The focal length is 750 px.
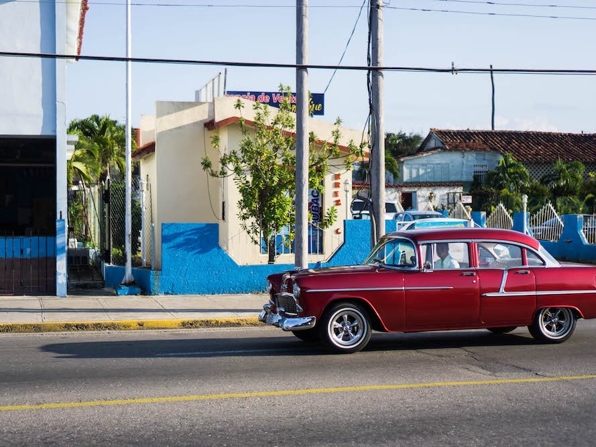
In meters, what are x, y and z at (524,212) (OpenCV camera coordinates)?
(7.95, -0.40, 26.36)

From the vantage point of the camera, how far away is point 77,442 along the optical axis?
18.9ft

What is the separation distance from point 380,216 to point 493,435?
329 inches

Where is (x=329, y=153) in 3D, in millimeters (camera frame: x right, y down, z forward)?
(778, -1737, 18616)

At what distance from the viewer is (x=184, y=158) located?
66.0 feet

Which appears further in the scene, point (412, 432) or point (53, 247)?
point (53, 247)

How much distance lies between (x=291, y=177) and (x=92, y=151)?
51.2 ft

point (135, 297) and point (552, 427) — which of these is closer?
point (552, 427)

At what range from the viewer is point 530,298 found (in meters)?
10.1

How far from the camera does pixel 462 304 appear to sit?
9831 mm

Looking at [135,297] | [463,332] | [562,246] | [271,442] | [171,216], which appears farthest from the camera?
[562,246]

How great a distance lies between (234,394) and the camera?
7365 mm

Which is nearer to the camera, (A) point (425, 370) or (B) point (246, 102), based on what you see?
(A) point (425, 370)

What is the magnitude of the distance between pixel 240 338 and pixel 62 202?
241 inches

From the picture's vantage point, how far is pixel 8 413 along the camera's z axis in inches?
259

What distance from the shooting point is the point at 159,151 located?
19818 mm

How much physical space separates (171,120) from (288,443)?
49.8 feet

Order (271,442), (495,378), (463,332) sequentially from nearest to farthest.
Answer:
(271,442) → (495,378) → (463,332)

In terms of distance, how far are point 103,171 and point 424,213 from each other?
1959 cm

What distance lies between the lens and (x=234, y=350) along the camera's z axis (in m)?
10.1

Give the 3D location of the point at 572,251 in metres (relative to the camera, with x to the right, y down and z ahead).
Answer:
(8.95, 0.92, 24.50)

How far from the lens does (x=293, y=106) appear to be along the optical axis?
18.1 meters

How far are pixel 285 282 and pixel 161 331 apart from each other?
11.3 ft
